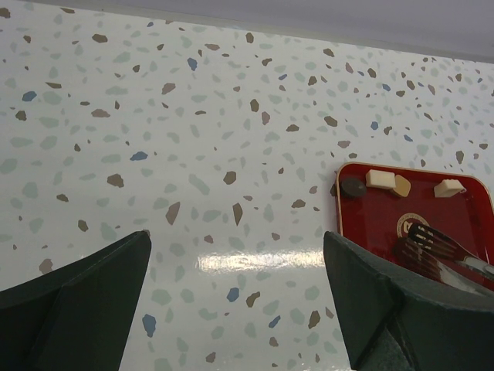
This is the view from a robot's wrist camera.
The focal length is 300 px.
Prompt: Of left or right, which half of the picture lacks the part of the red tray near (373, 220)?
Response: left

Prompt: If this photo were rotated 90 degrees clockwise, would the red tray near (373, 220) end up nearer the top or bottom?
Response: bottom

